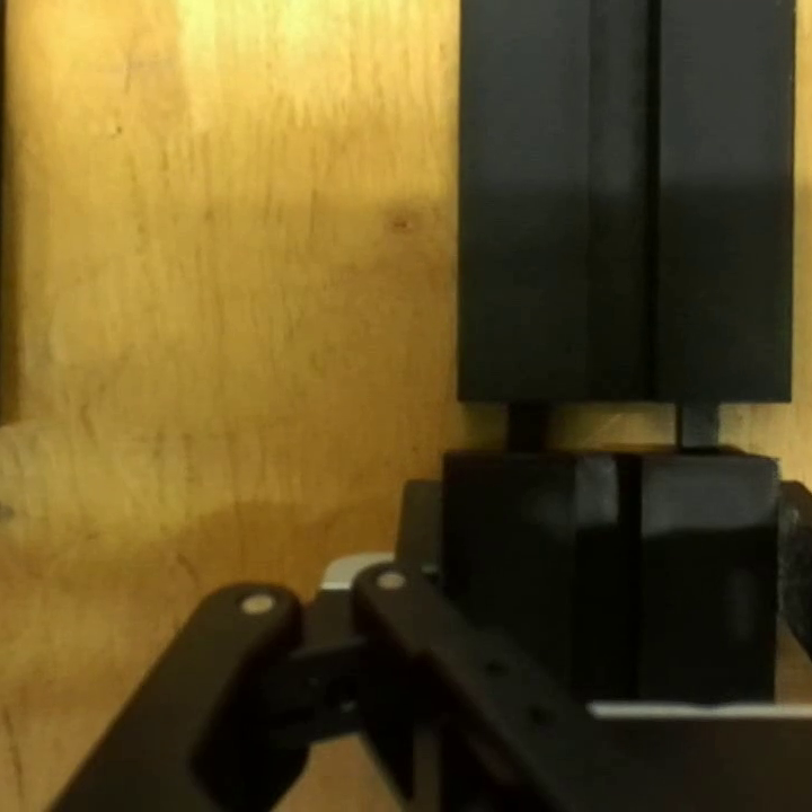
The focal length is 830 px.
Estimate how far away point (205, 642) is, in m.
0.104
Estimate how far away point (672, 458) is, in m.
0.152
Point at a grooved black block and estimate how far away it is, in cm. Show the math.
Pixel: (726, 37)
Endpoints: (659, 200), (793, 201)
Size in pixels = √((793 - 659)² + (201 - 200)²) = 134 px
True size ≈ 2.6 cm
Depth = focal length × true size / size in pixels = 830 × 2.6 / 134 = 16.1 cm
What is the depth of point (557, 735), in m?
0.083
